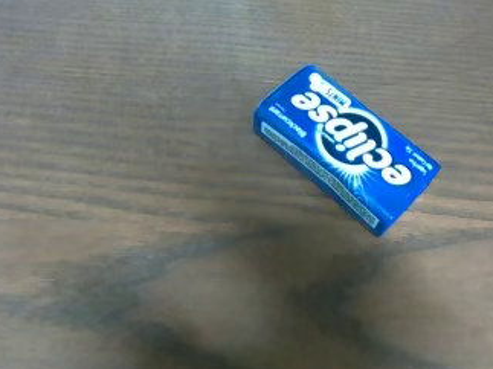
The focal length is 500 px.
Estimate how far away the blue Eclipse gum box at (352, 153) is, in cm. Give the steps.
Real size ≈ 7.7 cm
Opposite edges: (277, 88), (411, 203)
Apparent size = √((411 - 277)² + (203 - 88)²) = 177 px
Distance from the camera = focal length · real size / apparent size = 500 · 7.7 / 177 = 21.8 cm
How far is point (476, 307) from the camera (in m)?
0.212
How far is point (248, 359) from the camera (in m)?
0.198
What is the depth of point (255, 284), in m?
0.209
